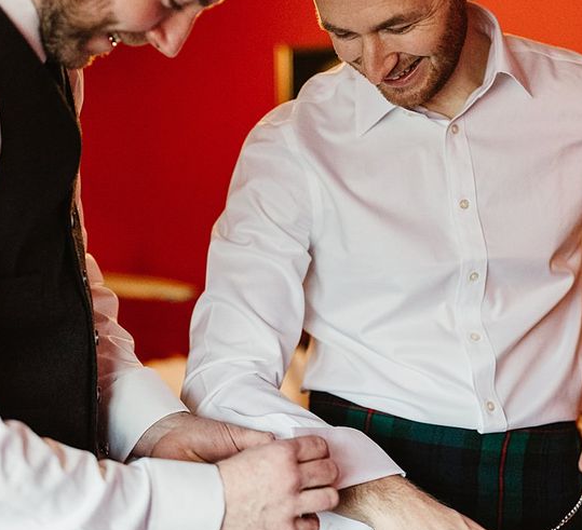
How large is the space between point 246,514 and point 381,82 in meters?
0.68

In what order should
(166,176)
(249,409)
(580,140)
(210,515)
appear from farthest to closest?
(166,176) → (580,140) → (249,409) → (210,515)

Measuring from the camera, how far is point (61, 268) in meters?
0.98

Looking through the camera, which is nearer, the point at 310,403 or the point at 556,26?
the point at 310,403

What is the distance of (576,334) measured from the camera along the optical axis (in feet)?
4.74

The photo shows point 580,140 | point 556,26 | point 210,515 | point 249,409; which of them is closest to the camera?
point 210,515

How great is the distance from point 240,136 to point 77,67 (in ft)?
18.4

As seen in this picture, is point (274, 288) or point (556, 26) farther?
point (556, 26)

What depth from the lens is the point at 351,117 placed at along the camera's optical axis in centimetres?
145

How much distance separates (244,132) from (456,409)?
210 inches

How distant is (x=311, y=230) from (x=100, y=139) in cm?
577

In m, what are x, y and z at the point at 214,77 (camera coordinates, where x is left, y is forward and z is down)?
(0.55, 6.58, -1.35)

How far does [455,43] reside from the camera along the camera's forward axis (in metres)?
1.38

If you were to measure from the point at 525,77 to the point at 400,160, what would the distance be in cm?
26

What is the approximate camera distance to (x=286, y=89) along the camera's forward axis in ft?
20.6

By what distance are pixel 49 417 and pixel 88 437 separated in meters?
0.07

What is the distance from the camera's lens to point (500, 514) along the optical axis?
1.41m

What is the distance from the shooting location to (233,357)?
4.26 ft

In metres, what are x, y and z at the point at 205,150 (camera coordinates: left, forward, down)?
(0.62, 6.67, -0.83)

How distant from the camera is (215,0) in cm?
100

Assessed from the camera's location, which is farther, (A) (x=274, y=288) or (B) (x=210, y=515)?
(A) (x=274, y=288)

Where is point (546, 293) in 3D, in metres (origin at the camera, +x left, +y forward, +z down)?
(-0.39, 1.39, 0.04)

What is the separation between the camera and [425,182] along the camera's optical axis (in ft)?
4.58
